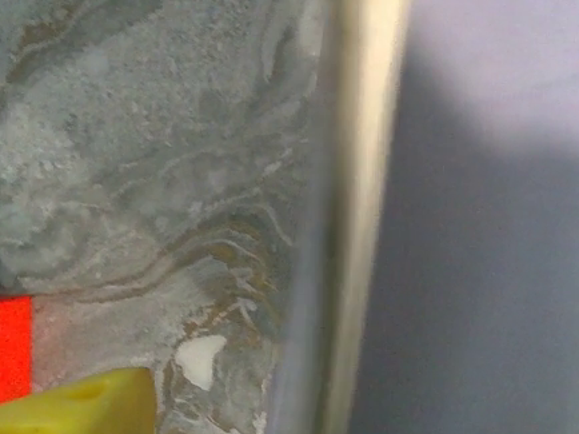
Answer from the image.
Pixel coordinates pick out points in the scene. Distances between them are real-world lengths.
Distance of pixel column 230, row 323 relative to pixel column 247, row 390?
Approx. 2.5 cm
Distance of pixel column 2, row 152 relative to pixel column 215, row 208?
Approx. 10.1 cm
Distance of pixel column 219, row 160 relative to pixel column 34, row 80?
Approx. 9.3 cm
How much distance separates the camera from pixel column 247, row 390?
Approx. 19.7 cm
